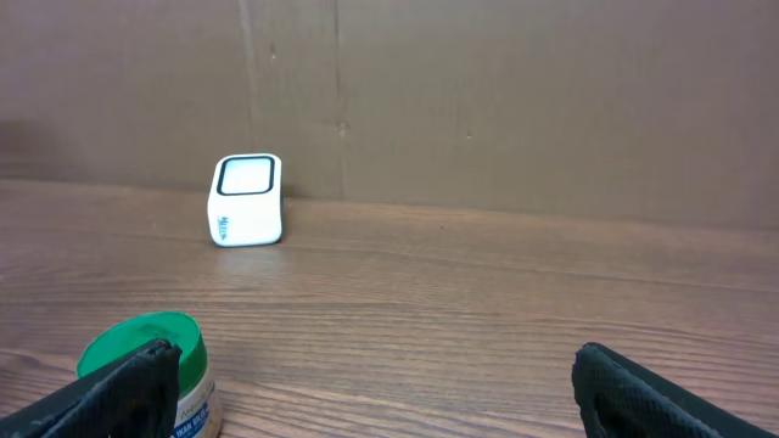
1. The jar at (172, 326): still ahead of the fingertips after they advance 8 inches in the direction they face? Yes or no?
No.
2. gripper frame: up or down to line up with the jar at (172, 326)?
Down.
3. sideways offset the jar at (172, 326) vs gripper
Left: 5.5 inches.
